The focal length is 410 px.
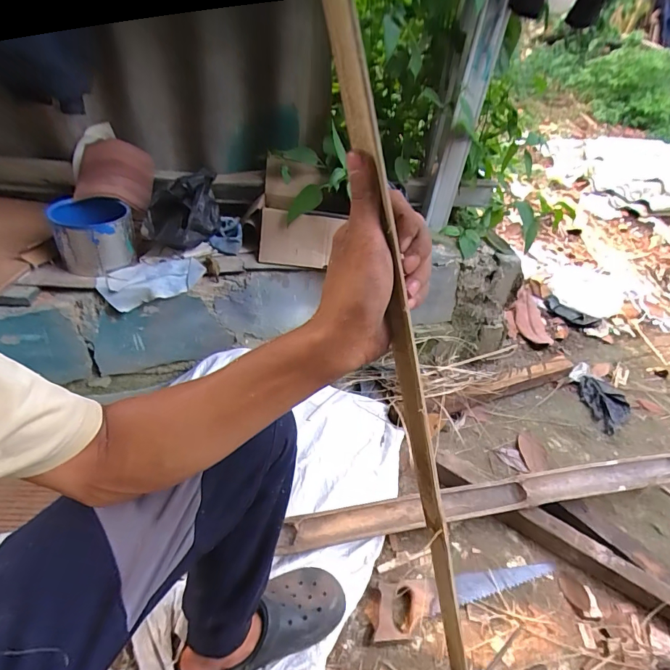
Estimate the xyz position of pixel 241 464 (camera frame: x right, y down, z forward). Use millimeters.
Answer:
(-93, 129, 405)

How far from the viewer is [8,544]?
394 millimetres

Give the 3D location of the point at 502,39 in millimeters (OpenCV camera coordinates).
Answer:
(421, -742, 1024)

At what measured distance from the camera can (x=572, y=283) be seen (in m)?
1.739

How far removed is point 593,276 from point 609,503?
43.58 inches

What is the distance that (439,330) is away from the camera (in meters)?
1.266

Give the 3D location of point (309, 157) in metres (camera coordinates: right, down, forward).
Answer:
(-0.065, -0.460, 1.059)

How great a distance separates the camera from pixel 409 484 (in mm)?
979

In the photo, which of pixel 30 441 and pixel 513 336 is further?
pixel 513 336

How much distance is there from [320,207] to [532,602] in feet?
3.105

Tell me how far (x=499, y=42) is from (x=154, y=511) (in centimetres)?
126.8

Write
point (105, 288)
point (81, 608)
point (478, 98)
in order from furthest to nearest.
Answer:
1. point (478, 98)
2. point (105, 288)
3. point (81, 608)

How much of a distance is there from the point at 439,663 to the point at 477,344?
84.3 centimetres

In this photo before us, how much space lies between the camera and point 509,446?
110.9 centimetres

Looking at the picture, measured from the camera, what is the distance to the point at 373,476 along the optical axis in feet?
3.104

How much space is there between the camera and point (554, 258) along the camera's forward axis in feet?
6.197

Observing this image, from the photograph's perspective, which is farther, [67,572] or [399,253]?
[67,572]

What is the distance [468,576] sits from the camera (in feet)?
2.693

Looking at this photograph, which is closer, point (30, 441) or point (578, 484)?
point (30, 441)

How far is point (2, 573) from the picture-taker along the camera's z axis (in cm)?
37.6

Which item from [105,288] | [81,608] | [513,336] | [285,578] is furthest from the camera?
[513,336]

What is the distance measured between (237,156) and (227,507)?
945 millimetres

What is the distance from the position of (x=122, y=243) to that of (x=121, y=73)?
46.0cm
